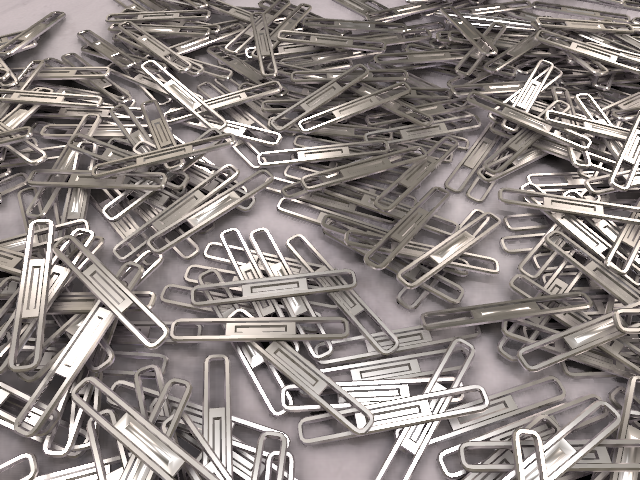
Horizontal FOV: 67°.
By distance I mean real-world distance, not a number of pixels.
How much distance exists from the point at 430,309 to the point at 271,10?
10.22 inches

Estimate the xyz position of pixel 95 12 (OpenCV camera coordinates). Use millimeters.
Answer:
(-170, -172, 368)

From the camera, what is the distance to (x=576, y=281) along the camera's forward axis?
230mm

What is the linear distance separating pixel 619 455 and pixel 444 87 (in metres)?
0.235

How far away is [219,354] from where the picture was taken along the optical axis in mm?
203

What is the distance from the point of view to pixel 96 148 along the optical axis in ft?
0.881

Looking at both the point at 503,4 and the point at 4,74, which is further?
the point at 503,4

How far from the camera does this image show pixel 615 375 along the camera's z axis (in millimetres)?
207

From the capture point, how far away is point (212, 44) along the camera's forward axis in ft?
1.129

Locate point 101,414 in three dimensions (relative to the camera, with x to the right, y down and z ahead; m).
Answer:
(-0.081, 0.065, 0.180)

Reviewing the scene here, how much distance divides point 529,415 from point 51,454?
18.4 cm

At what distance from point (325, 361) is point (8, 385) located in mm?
124

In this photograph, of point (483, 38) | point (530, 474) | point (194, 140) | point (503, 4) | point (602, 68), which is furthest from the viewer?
point (503, 4)

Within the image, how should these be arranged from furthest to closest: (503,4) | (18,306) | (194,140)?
(503,4)
(194,140)
(18,306)

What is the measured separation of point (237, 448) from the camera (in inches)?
7.19

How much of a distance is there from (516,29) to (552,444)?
11.64 inches

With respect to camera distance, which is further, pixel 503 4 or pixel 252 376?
pixel 503 4

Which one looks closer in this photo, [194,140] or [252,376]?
[252,376]

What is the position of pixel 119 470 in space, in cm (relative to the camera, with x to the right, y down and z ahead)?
(-7.0, 8.0, 16.9)

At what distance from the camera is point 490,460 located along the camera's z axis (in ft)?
0.595

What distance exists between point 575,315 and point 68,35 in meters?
0.369

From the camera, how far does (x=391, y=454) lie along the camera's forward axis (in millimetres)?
183

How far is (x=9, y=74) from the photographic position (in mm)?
298
